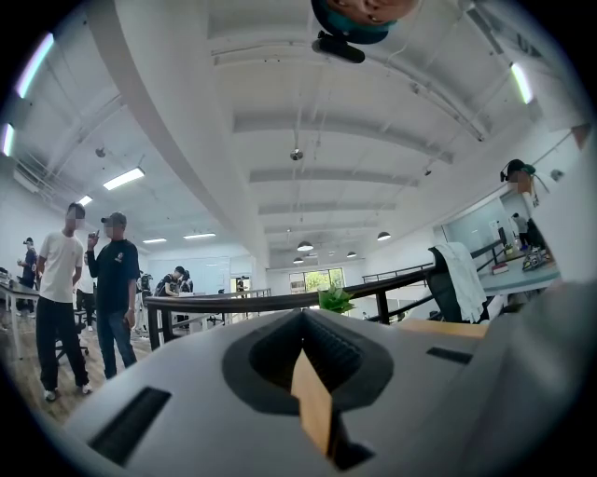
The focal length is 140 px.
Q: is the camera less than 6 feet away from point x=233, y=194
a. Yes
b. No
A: b.
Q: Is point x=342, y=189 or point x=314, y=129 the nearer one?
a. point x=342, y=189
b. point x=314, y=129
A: b.
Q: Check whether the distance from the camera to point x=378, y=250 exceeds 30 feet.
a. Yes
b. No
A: b.
